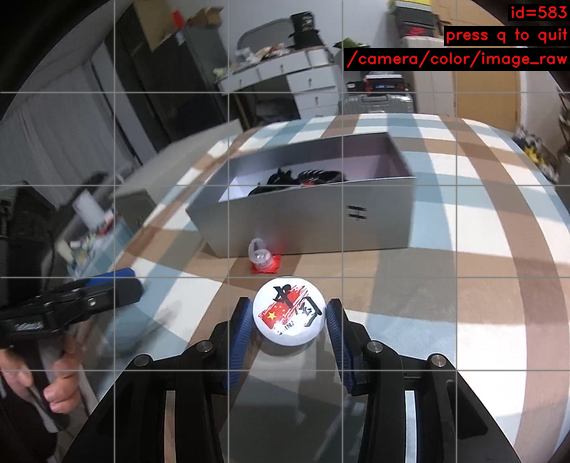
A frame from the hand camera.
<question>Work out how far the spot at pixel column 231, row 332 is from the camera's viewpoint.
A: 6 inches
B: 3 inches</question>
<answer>B</answer>
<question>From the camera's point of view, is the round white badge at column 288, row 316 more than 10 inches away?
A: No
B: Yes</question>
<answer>A</answer>
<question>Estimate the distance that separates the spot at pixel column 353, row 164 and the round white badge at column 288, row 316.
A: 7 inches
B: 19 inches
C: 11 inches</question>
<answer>A</answer>
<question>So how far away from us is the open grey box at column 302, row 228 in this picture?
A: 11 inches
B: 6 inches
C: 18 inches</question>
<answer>B</answer>
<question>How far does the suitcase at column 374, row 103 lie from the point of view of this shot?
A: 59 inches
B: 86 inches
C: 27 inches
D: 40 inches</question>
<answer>D</answer>
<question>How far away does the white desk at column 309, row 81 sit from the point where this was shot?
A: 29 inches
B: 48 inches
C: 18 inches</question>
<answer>B</answer>
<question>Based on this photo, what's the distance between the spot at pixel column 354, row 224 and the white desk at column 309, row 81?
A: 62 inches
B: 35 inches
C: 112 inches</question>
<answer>A</answer>
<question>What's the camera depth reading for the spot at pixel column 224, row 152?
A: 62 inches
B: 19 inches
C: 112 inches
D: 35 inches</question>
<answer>B</answer>
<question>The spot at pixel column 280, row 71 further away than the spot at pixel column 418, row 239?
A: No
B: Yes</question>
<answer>B</answer>
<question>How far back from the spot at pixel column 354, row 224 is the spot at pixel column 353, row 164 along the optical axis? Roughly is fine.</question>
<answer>2 inches</answer>
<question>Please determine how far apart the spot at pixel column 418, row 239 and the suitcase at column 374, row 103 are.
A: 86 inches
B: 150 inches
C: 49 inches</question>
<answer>C</answer>
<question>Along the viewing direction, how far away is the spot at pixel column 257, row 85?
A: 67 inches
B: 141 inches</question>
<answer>A</answer>
